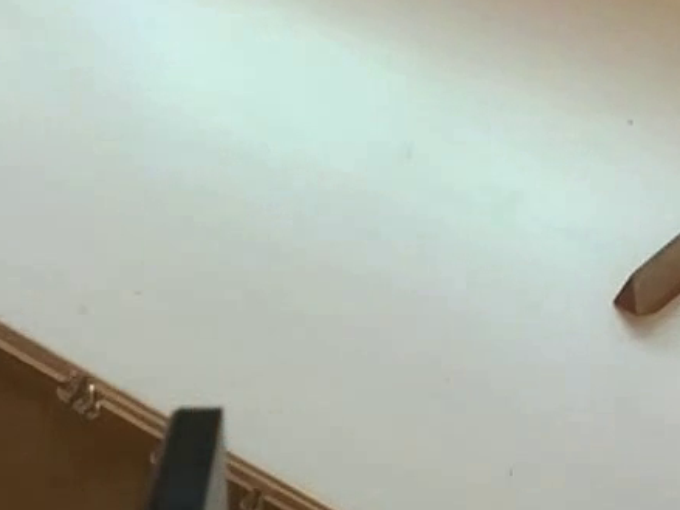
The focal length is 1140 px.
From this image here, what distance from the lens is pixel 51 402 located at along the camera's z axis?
172.9 cm

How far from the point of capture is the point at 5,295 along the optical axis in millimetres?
733

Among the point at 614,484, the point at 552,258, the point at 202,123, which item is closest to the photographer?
the point at 614,484

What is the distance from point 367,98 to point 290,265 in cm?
12.1

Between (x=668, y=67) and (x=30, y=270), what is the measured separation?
41.7cm

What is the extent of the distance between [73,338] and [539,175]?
0.993 ft

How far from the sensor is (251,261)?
699 millimetres

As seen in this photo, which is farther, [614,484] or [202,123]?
[202,123]

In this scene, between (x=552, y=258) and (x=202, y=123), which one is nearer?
(x=552, y=258)

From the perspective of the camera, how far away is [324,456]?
638mm

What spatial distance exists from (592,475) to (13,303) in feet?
1.239

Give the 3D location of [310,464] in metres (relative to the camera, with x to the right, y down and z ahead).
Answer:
(-0.017, 0.118, 0.638)

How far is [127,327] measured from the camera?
0.701 meters

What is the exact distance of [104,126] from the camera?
76.8 centimetres

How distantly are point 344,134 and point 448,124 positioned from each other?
6.6 centimetres

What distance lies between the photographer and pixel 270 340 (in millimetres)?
674

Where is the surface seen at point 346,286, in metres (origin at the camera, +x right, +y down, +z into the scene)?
(0.004, 0.019, 0.676)

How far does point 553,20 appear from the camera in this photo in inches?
28.06

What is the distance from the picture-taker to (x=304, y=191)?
0.709m

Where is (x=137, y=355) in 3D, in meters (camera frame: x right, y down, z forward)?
(-0.124, 0.062, 0.692)

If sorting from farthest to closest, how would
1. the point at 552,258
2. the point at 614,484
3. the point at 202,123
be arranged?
the point at 202,123, the point at 552,258, the point at 614,484

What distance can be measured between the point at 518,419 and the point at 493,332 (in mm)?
52
